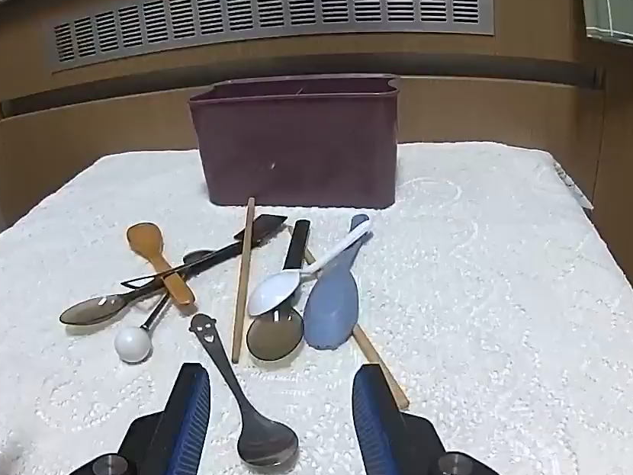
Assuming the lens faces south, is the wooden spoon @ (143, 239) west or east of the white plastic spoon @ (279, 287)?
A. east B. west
A. east
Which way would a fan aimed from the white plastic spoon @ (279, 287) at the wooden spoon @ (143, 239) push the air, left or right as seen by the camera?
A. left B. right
A. left
